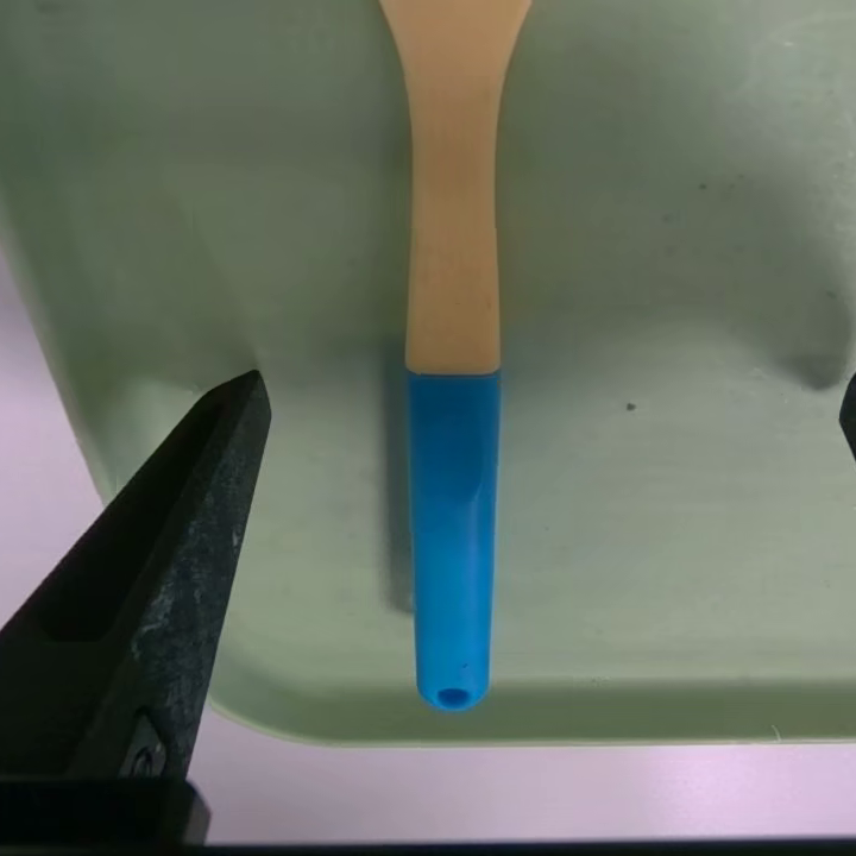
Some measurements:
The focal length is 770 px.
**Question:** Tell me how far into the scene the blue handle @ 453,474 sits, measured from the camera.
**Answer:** Around 12cm.

